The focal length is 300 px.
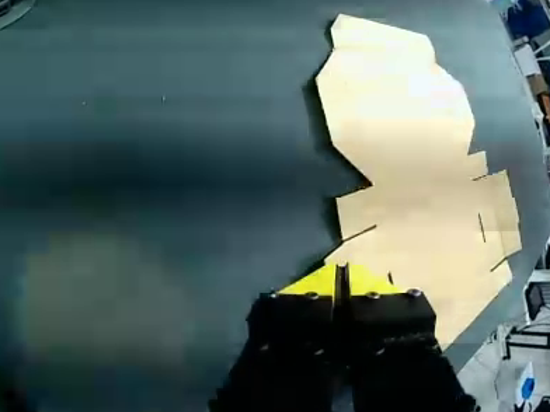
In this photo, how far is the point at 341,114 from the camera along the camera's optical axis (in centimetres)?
24.8

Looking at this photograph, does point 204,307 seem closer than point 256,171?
Yes

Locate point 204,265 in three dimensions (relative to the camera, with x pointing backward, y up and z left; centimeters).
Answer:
(-19.5, -4.1, 4.9)

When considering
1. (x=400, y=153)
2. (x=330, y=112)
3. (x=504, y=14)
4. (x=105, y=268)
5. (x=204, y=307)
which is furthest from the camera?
(x=504, y=14)

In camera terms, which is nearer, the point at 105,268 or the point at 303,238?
the point at 105,268

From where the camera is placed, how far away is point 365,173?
0.254m

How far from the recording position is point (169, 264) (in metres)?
0.186

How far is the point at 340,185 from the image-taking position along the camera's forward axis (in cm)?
24.4

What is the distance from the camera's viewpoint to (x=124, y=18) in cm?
17.6

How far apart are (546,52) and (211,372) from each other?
458.7 cm

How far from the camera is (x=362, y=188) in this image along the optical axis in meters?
0.253

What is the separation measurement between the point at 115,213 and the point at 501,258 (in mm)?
479

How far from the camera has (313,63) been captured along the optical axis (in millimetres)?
243

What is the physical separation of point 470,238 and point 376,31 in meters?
0.286

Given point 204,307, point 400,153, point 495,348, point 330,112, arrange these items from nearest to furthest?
1. point 204,307
2. point 330,112
3. point 400,153
4. point 495,348

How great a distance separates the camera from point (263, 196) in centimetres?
21.6

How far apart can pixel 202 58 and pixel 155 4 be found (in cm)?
6.7

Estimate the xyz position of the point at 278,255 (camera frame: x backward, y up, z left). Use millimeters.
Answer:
(-217, -37, -2)

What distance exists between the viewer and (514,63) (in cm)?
50.6

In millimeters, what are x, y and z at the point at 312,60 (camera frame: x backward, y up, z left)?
(-243, 130, -30)

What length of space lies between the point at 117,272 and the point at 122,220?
34 millimetres

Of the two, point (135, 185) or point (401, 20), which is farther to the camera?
point (401, 20)

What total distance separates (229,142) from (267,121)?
36 mm
